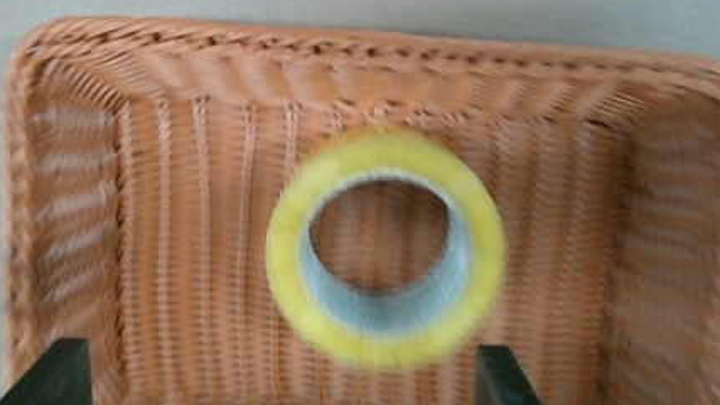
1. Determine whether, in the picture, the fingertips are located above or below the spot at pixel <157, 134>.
In the picture, the fingertips are below the spot at pixel <157, 134>.
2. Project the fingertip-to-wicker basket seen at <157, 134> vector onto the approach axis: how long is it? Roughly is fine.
I'd say 19cm.
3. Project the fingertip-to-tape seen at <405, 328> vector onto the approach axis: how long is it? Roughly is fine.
I'd say 15cm.
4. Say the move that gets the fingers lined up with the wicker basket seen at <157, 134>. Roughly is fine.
You'd go 8cm to the left and 5cm up.
